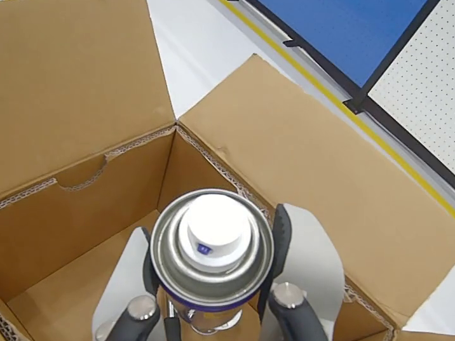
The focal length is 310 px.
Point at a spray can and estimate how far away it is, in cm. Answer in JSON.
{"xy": [211, 240], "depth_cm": 8.8}
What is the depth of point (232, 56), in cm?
194.4
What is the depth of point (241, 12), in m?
2.32
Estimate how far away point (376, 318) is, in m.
0.28
